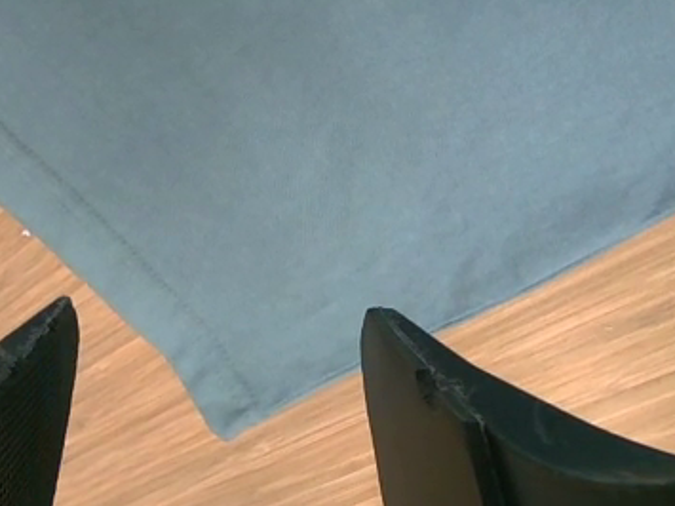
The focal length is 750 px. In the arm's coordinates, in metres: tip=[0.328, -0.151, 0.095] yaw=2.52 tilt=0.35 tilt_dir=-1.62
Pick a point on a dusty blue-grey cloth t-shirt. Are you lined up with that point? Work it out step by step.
Dusty blue-grey cloth t-shirt: at (305, 44)
Spot straight below the gripper: (282, 135)
Gap right in the image ≈ 0.005 m
Gap up in the image ≈ 0.028 m
Image right, in the arm's axes = (cos(yaw), sin(yaw)) = (cos(2.52), sin(2.52)) = (-0.813, 0.582)
Image up, in the arm's axes = (-sin(yaw), cos(yaw)) = (-0.582, -0.813)
Move = gap right × image right + gap up × image up = 0.005 × (-0.813, 0.582) + 0.028 × (-0.582, -0.813) = (-0.020, -0.020) m
Goal = tip + move = (0.328, -0.151) + (-0.020, -0.020) = (0.308, -0.171) m
Length of the move = √((-0.020)² + (-0.020)²) = 0.028 m
Lined up (within 0.02 m)? 0.028 ≥ 0.02, so no
